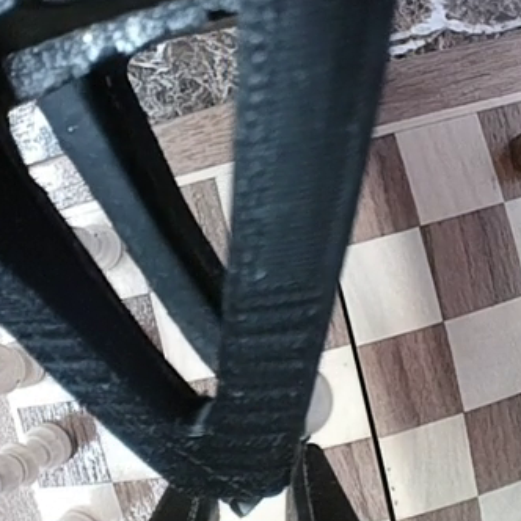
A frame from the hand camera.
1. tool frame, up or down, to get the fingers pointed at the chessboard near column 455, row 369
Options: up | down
down
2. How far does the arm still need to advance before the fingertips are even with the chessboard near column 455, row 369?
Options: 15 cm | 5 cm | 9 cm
5 cm
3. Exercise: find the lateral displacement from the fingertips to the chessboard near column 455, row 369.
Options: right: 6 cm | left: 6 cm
right: 6 cm
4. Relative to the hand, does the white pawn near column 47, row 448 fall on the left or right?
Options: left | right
left
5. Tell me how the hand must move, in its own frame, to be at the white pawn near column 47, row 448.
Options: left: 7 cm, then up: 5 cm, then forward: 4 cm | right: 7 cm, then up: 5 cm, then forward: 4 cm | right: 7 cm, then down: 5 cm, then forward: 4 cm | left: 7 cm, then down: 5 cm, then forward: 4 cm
left: 7 cm, then down: 5 cm, then forward: 4 cm
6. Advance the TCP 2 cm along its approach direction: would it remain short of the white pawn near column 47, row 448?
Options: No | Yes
Yes
